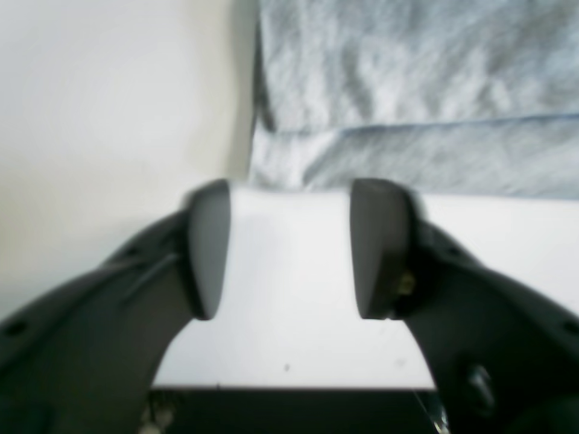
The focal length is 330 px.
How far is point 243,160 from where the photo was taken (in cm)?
16.3

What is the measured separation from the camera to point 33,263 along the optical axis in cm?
17.7

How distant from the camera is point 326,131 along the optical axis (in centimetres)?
14.9

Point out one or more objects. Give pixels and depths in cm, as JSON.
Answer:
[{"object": "hem", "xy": [449, 157], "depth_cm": 14.6}]

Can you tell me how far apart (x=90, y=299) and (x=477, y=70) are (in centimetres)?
16.9

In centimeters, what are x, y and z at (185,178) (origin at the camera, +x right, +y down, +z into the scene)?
(-5.2, -2.0, 16.6)

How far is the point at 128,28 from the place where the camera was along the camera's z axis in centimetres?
16.9

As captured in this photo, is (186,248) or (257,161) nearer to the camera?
(186,248)

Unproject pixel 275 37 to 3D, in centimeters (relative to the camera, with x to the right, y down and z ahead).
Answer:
(-0.6, -7.9, 14.4)

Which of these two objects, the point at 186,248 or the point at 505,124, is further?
the point at 505,124

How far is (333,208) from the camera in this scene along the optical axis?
0.160 metres

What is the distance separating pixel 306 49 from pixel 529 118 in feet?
0.343

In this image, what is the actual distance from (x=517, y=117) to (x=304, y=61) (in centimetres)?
9.8

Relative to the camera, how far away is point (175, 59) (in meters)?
0.167

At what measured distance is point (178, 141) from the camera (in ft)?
0.547

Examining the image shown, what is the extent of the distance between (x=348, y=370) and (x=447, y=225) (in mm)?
84

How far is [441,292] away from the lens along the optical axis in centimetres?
7.5
